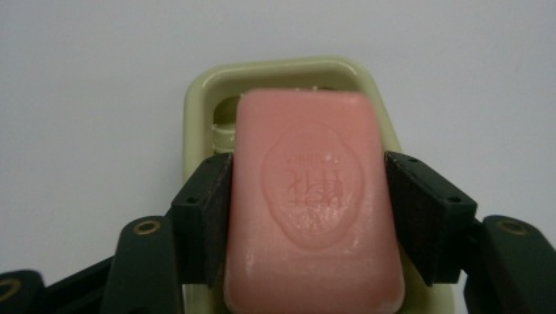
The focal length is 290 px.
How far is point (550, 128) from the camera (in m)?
0.158
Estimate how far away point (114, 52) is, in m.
0.174
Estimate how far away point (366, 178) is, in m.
0.084
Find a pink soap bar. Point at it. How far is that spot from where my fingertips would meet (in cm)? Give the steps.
Where the fingertips would meet: pixel (302, 176), depth: about 11.4 cm
Pink soap bar: pixel (314, 258), depth: about 7.5 cm
Ahead = object depth - fingertip depth = 7.5 - 11.4 = -3.9 cm
Right of the fingertips: about 0.0 cm
Down from the fingertips: about 1.9 cm
Total distance = sqrt(ahead^2 + right^2 + down^2) = sqrt((-3.9)^2 + 0.0^2 + 1.9^2) = 4.3 cm
